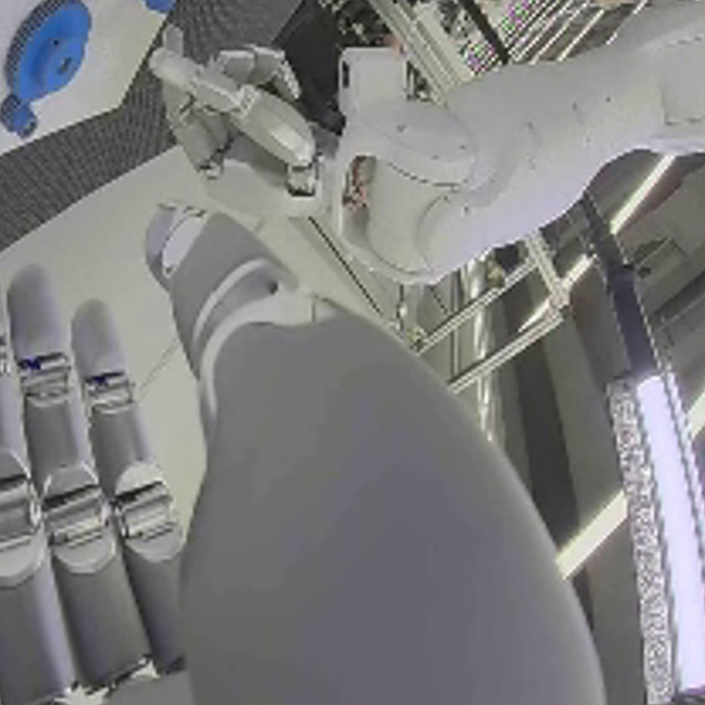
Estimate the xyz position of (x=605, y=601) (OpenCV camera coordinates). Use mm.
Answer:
(1420, 1024, 2215)

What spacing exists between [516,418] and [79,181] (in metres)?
2.846

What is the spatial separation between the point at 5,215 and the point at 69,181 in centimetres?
10.1

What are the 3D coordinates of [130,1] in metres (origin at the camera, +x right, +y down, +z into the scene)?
(-0.156, -0.221, 0.288)

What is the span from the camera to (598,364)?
277.8 centimetres

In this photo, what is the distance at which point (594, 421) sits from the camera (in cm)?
266.0

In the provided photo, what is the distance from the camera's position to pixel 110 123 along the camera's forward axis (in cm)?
42.4

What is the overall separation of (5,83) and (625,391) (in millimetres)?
811

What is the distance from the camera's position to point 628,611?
6.811ft

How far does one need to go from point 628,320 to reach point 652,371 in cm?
7.9

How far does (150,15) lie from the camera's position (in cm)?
33.1

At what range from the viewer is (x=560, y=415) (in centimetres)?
280.7

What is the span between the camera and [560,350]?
9.598 ft

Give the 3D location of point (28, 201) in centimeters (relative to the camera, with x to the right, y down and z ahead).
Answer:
(-31.6, -13.0, 37.5)

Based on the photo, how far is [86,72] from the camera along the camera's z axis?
0.306 metres

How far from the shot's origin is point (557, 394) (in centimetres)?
286.0
